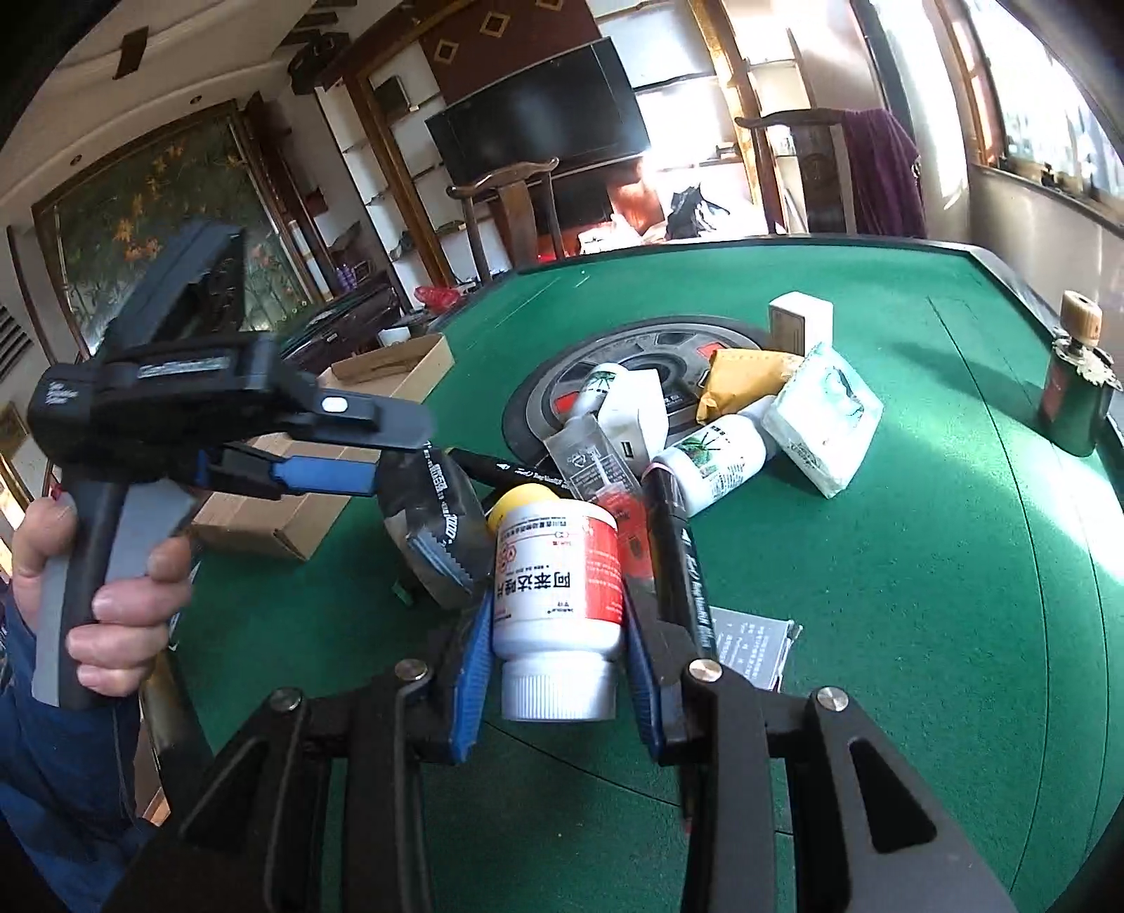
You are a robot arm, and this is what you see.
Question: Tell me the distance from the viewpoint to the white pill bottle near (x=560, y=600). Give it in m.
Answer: 0.097 m.

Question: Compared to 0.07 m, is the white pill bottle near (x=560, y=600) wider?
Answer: Nope.

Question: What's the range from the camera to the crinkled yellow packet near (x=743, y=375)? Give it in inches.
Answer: 9.4 in.

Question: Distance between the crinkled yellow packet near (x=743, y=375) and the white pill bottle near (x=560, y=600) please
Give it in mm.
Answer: 200 mm.

